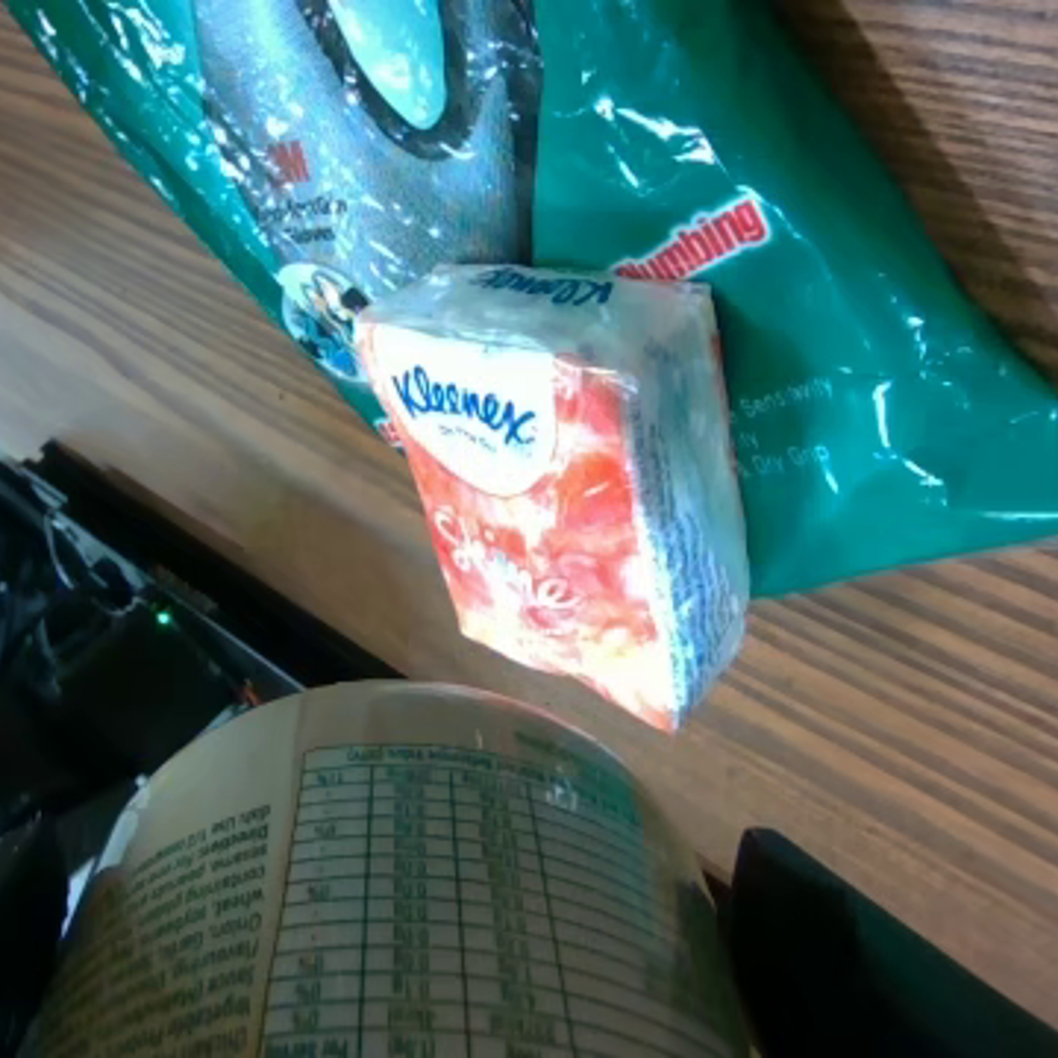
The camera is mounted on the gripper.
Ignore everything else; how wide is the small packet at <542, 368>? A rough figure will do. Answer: 5cm
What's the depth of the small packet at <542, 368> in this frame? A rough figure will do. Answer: 13cm
